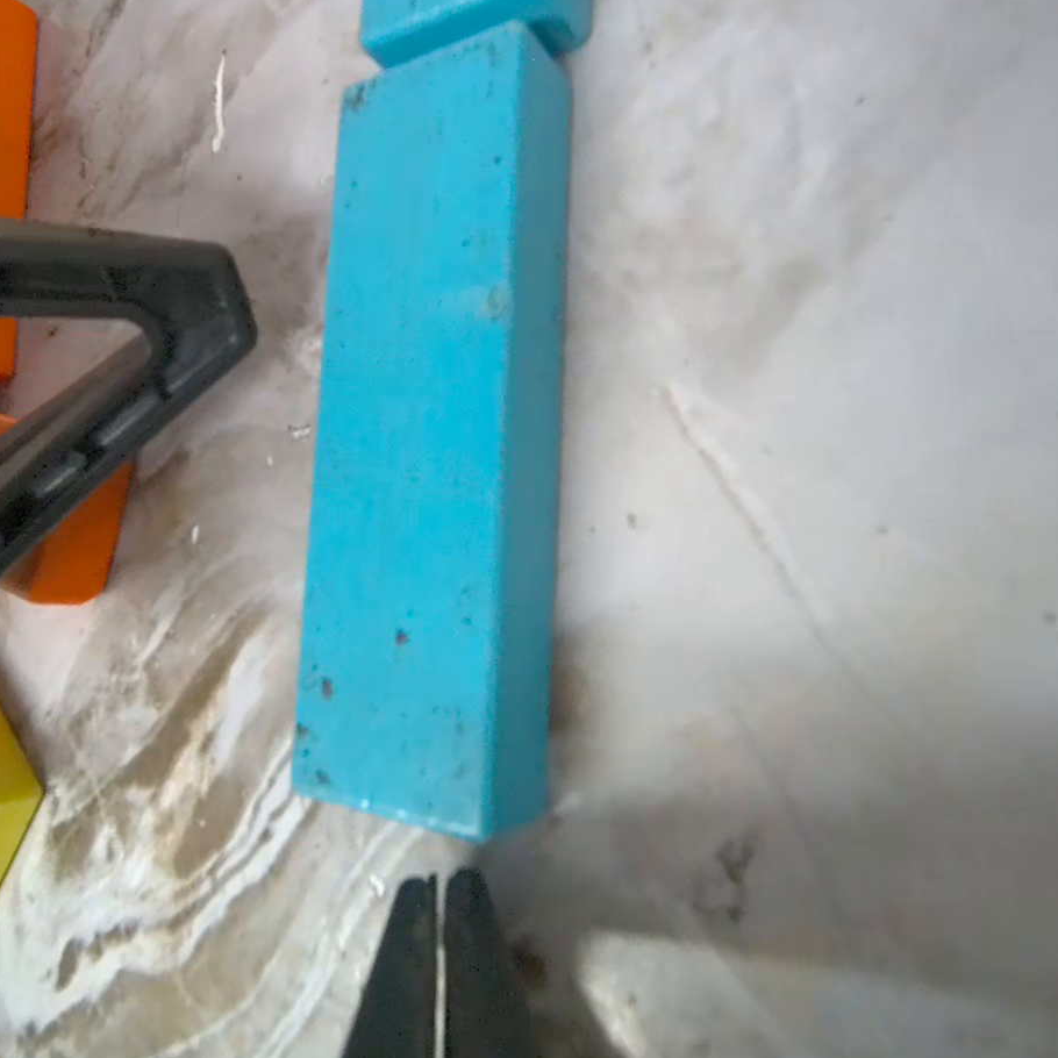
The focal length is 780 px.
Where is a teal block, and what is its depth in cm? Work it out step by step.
Position in the image: (436, 410)
Edges: (418, 823), (447, 48)
Apparent size = sqrt((447 - 418)^2 + (823 - 48)^2) = 776 px
Real size ≈ 8.7 cm
Depth = focal length * real size / apparent size = 780 * 8.7 / 776 = 8.7 cm
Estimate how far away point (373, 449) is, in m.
0.096
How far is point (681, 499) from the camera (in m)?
0.090
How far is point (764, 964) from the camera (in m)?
0.079
